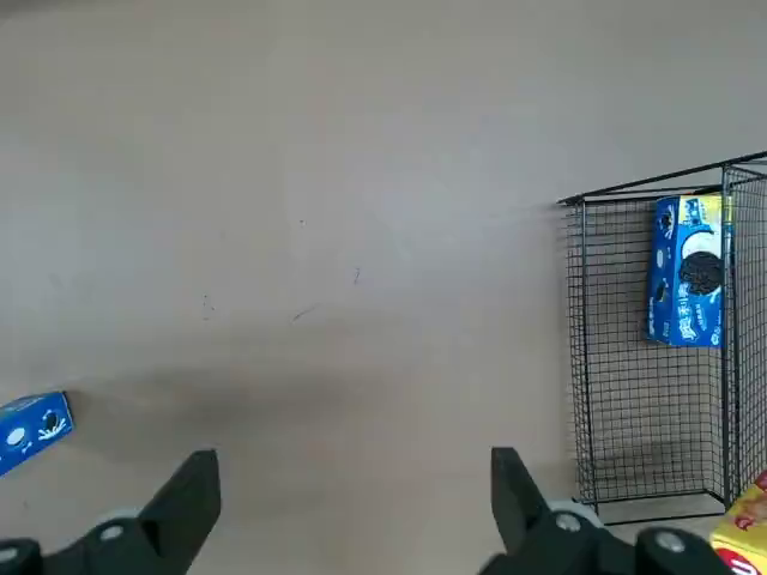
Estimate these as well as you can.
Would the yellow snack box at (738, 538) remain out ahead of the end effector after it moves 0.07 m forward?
Yes

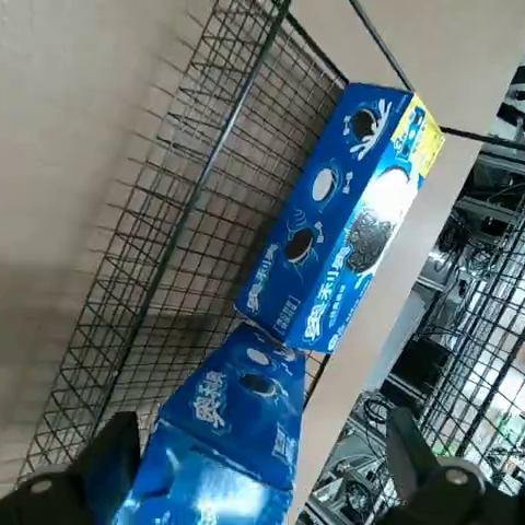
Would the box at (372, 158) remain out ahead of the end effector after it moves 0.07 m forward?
Yes

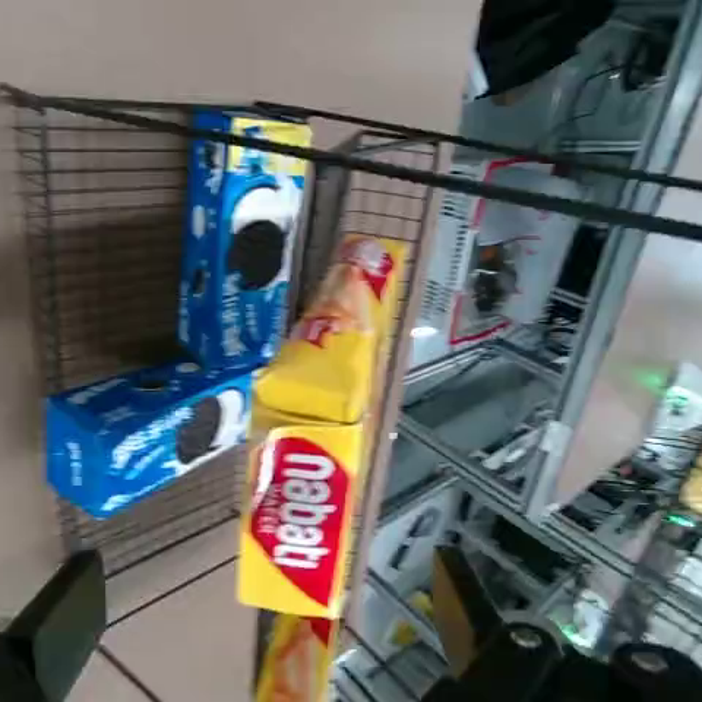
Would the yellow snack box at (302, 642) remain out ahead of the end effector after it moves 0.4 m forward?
No

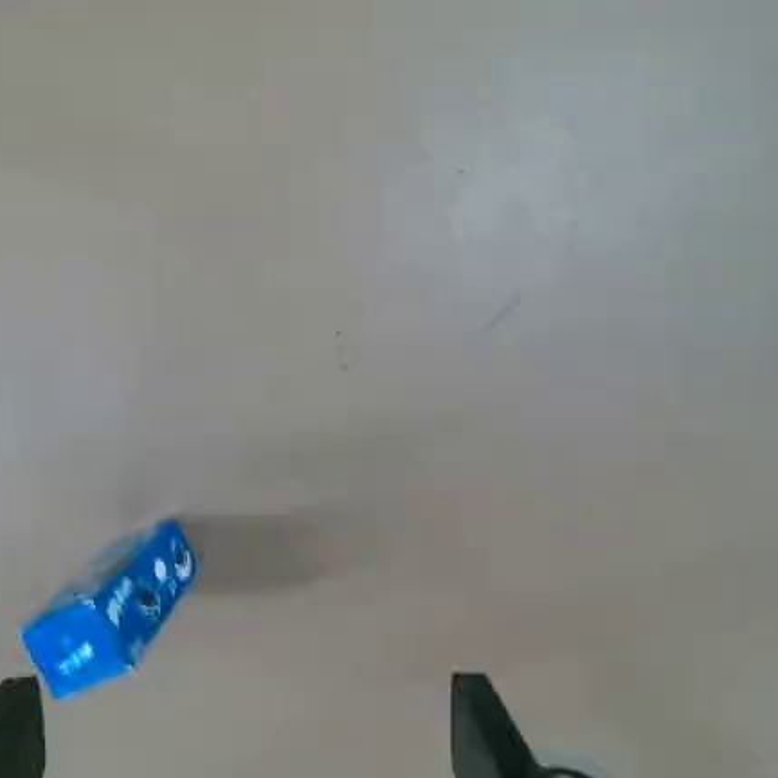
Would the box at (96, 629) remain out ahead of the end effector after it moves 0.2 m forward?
Yes

